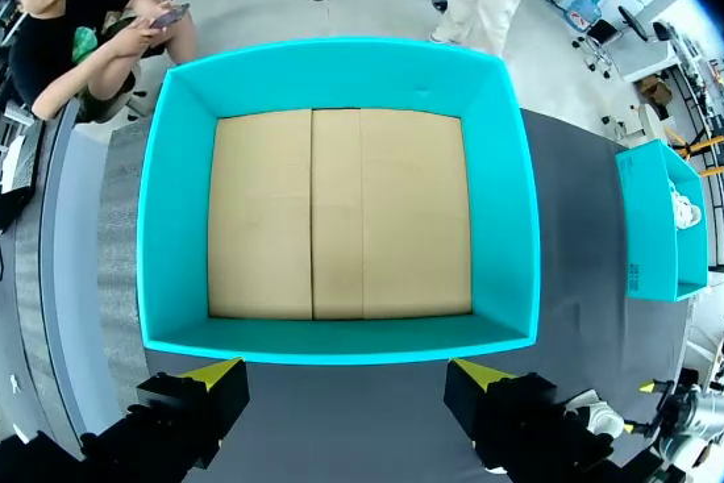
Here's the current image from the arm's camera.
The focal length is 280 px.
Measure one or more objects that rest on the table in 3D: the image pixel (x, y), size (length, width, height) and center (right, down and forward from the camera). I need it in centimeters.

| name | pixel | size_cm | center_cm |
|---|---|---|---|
| large turquoise bin | [470, 86] | [37.9, 30.5, 14.0] | [-2.8, -5.1, 28.3] |

